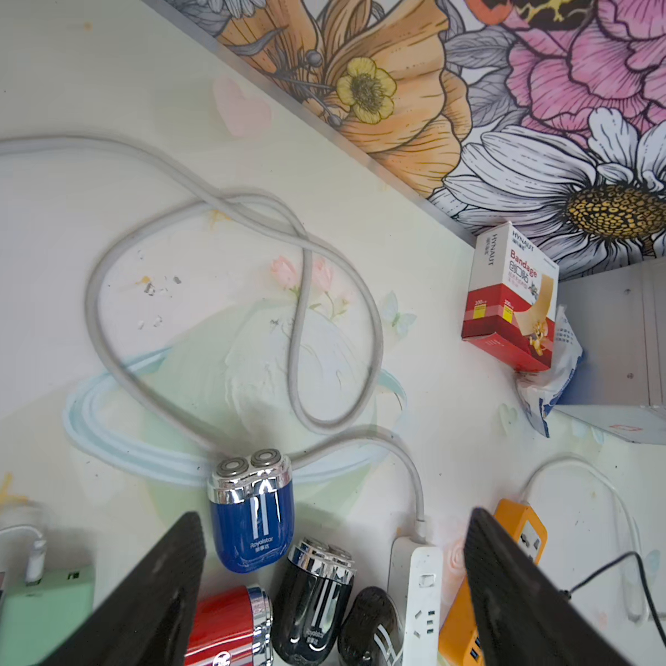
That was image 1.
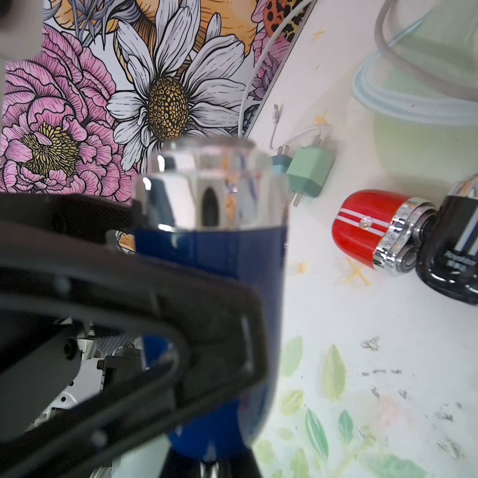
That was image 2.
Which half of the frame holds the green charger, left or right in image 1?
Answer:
left
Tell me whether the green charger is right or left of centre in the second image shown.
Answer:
right
